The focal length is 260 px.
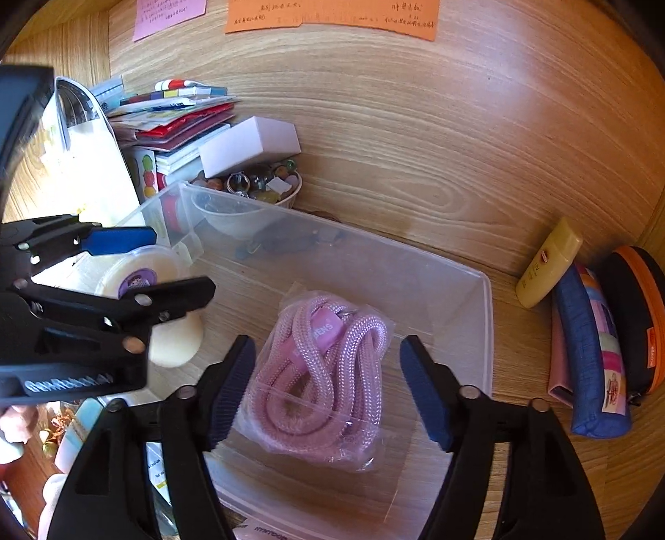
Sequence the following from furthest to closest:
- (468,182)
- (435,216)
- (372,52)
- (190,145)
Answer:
(435,216), (468,182), (190,145), (372,52)

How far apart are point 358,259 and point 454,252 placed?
0.516 ft

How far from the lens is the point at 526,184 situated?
7.60 inches

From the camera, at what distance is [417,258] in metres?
0.156

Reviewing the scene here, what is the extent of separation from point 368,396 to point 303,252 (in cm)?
10.9

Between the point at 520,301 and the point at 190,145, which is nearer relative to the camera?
the point at 190,145

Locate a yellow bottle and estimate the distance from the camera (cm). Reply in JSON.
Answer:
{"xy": [548, 262], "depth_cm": 18.8}

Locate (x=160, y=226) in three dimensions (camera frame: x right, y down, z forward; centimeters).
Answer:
(-14.6, -3.8, 18.6)

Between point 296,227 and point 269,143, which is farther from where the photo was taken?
point 269,143

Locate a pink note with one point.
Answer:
(170,11)

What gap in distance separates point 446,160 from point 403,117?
0.183ft

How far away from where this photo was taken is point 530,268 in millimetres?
219

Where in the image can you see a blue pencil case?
(597, 353)

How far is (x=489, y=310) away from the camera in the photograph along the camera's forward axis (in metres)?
0.127

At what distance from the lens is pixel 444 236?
10.46 inches

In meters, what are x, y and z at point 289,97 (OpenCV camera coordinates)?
(-0.042, -0.173, 0.217)

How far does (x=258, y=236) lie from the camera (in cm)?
20.6

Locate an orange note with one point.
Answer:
(334, 13)

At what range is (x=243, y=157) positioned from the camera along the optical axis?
196 mm

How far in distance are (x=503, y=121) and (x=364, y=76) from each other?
131 millimetres

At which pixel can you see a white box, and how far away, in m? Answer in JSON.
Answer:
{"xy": [250, 146], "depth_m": 0.189}

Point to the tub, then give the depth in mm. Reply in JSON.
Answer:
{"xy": [136, 270], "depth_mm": 130}

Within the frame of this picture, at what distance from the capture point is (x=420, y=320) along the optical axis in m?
0.191
